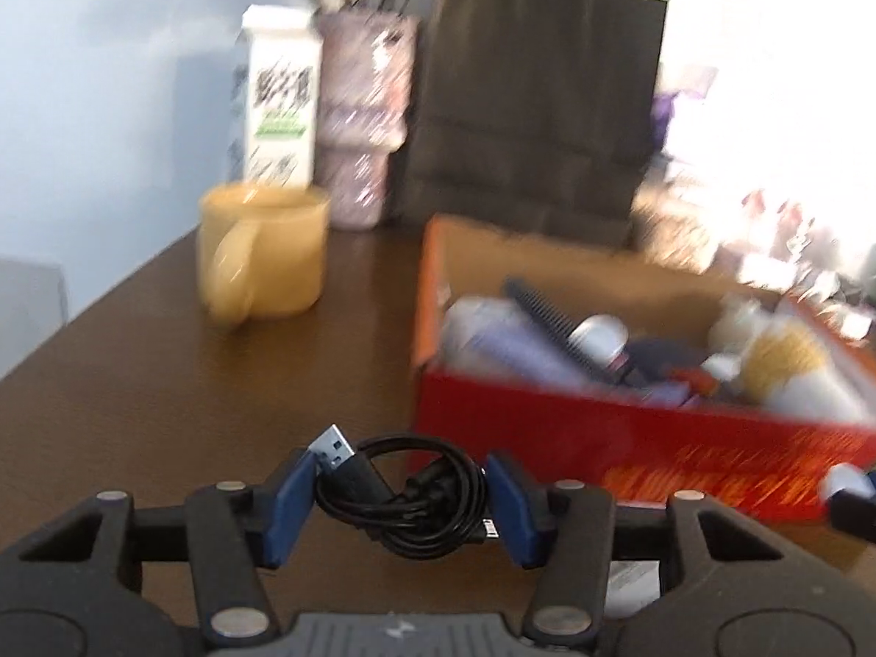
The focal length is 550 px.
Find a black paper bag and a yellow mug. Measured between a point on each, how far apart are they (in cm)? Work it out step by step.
Black paper bag: pixel (530, 132), depth ≈ 54.9 cm
Yellow mug: pixel (260, 239), depth ≈ 35.2 cm
Difference in the image plane ≈ 27.4 cm
Depth difference = 54.9 - 35.2 = 19.7 cm
Straight-line distance = sqrt(difference in the image plane^2 + depth difference^2) = sqrt(27.4^2 + 19.7^2) = 33.7 cm
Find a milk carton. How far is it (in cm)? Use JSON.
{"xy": [277, 53], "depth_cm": 47.6}
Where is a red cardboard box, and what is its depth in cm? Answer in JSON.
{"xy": [751, 458], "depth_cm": 21.5}
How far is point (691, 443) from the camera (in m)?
0.212
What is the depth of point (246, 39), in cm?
47.4
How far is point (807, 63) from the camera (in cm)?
55.3
